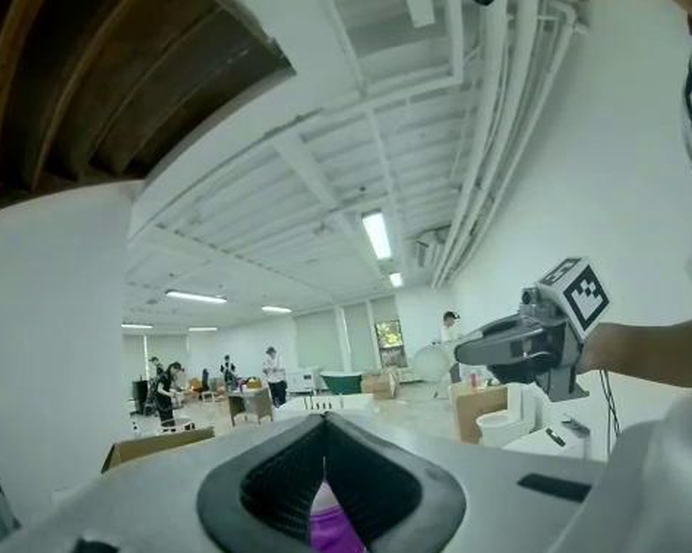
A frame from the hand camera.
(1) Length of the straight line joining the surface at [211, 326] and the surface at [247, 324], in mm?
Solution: 875
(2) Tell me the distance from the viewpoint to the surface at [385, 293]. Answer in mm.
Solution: 4965
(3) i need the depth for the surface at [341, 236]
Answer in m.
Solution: 2.91
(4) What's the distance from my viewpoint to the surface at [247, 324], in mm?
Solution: 4592
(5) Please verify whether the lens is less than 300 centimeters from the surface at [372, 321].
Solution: Nope.
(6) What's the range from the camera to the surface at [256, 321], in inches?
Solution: 182
